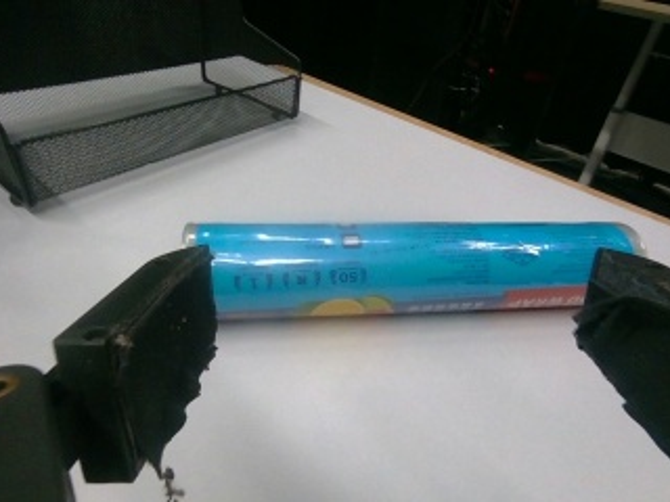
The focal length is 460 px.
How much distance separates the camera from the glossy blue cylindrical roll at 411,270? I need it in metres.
approx. 0.27 metres

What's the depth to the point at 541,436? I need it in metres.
approx. 0.25 metres

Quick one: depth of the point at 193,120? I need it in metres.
approx. 0.43 metres

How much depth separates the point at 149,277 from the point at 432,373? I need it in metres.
approx. 0.19 metres

